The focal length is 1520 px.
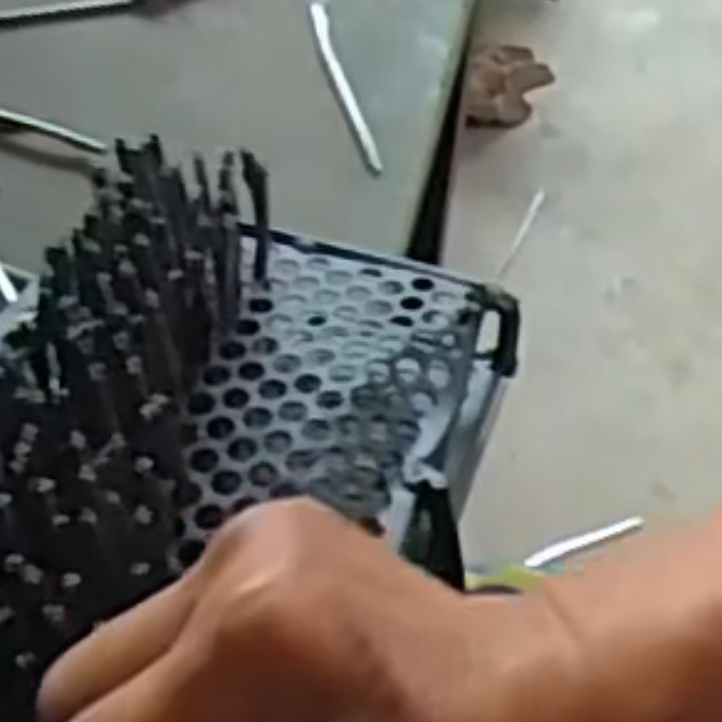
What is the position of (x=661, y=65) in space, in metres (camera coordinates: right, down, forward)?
(0.284, -0.279, 1.419)

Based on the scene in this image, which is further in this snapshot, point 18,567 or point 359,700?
point 18,567

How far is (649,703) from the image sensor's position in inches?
11.80

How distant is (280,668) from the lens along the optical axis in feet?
0.912

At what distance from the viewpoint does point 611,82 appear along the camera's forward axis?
1405mm

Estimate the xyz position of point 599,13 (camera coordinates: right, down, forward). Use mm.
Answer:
(229, -332, 1436)

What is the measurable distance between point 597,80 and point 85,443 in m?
1.093

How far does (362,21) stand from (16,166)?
6.63 inches

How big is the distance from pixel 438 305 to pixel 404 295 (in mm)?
11

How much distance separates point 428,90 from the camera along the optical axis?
651mm

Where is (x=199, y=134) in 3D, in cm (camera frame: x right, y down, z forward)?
(-6.8, -9.4, 63.1)

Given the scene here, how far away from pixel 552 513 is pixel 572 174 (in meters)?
0.362

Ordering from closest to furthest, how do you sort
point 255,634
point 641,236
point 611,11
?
1. point 255,634
2. point 641,236
3. point 611,11

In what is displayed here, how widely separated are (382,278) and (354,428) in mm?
68

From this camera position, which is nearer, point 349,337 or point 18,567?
point 18,567

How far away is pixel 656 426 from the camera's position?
1169 millimetres

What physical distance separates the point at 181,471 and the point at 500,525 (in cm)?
69.1

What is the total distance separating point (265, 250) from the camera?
0.497m

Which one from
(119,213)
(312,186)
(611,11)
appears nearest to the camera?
(119,213)

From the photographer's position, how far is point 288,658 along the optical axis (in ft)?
0.913

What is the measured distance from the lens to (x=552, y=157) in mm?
1342

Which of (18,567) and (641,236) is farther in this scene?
(641,236)

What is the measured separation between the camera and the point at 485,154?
1.338 meters
